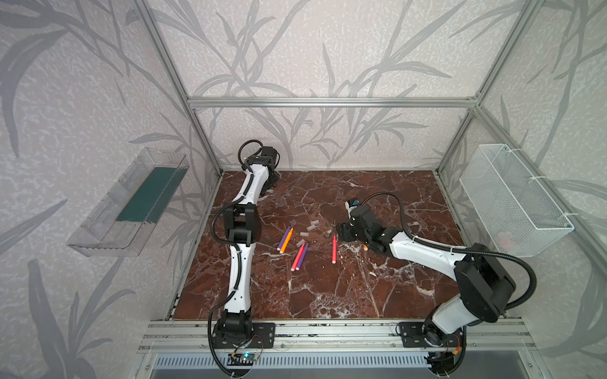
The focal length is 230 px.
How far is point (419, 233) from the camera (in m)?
1.001
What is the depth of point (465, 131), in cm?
105.7
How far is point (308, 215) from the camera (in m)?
1.062
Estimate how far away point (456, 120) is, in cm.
106.2
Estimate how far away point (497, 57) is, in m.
0.845
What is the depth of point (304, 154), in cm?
120.3
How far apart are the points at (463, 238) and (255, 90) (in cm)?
108.6
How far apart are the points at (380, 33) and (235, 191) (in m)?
0.903
